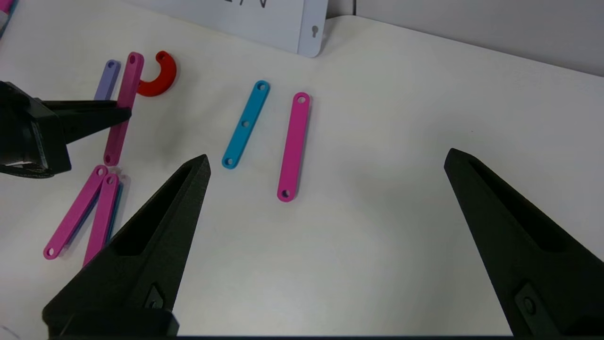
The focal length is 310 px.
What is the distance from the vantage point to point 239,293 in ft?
1.11

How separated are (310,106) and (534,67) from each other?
0.853ft

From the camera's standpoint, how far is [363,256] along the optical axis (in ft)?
1.08

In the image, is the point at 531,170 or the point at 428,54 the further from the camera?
the point at 428,54

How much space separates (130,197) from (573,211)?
50.1 centimetres

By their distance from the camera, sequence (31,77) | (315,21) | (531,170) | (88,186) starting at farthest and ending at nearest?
(31,77) → (88,186) → (315,21) → (531,170)

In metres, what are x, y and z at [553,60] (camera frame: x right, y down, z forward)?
(0.283, -0.129, 0.345)

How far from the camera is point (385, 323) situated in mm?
312

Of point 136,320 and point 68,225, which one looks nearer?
point 136,320

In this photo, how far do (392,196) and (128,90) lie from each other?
0.994 ft

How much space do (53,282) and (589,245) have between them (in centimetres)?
60.2

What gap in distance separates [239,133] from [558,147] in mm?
356

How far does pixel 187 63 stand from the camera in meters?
0.42

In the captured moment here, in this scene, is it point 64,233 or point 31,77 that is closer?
point 64,233

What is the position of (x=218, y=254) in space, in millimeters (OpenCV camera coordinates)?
(-99, 93, 353)

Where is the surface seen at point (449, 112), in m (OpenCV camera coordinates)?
(0.167, -0.071, 0.351)

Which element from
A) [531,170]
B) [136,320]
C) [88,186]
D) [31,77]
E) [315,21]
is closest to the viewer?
[136,320]

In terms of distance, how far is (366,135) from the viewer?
360 mm

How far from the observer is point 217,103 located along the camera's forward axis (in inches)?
15.68

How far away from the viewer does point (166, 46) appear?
1.413ft

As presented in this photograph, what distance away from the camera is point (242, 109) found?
0.39 metres

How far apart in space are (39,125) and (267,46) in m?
0.27

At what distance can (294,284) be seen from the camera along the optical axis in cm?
33.4
